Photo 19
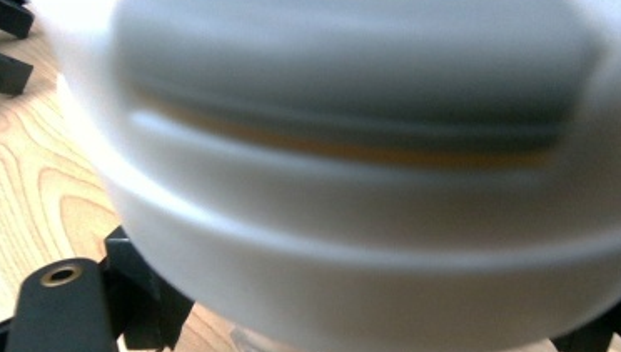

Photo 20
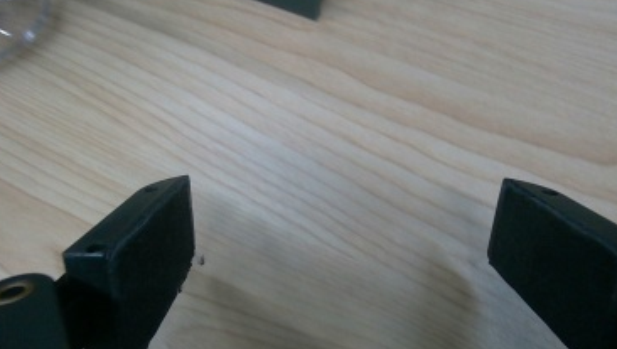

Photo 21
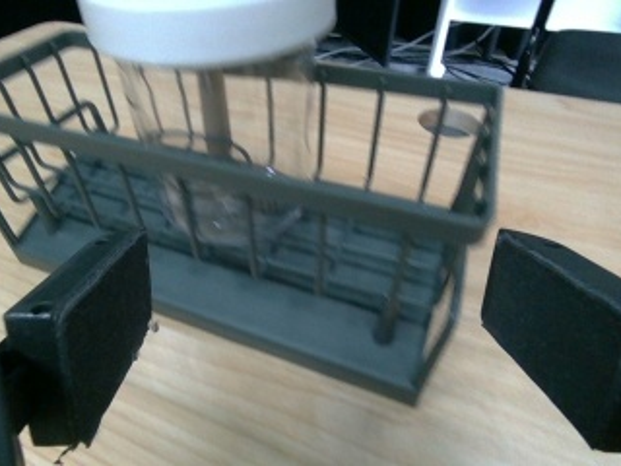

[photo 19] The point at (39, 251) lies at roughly 16 cm from the camera.
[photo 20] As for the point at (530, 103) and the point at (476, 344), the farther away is the point at (530, 103).
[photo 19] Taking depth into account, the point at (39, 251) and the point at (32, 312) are 13 cm apart.
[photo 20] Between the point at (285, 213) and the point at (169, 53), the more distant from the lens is the point at (169, 53).
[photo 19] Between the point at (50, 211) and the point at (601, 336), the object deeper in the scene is the point at (50, 211).
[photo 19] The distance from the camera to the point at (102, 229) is 16 cm.
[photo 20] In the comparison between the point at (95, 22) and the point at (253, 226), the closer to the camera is the point at (253, 226).
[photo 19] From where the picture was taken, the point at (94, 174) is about 19 cm away.
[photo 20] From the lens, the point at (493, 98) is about 14 cm away.
